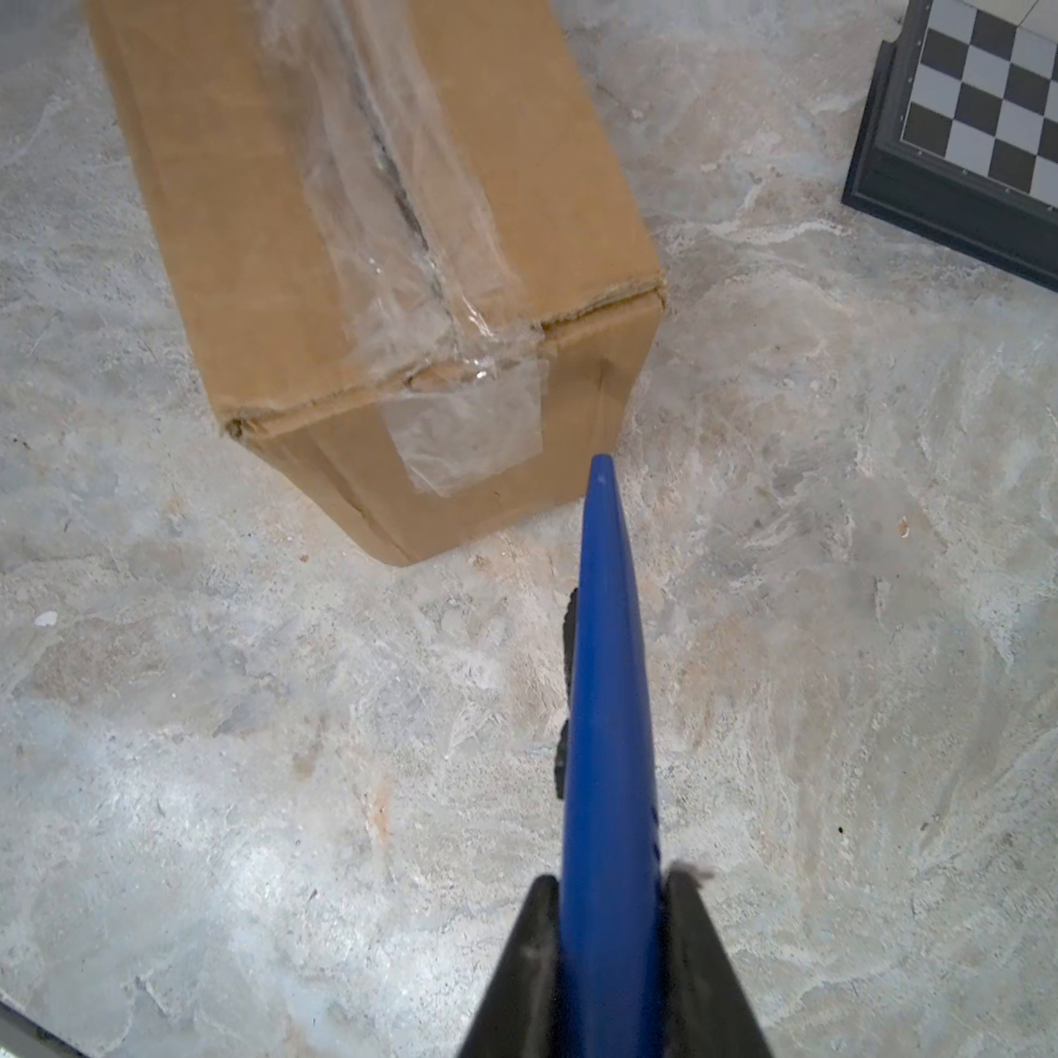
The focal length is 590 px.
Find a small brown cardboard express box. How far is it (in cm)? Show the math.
Location: (411, 258)
Edges: (178, 304), (616, 161)
Span in pixels = sqrt((616 - 178)^2 + (304 - 161)^2) = 461 px
Physical span ≈ 12.5 cm
Depth = focal length * physical span / span in pixels = 590 * 12.5 / 461 = 16.0 cm
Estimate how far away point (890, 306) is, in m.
0.368
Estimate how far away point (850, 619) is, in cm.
33.0
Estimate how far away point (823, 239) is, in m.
0.370
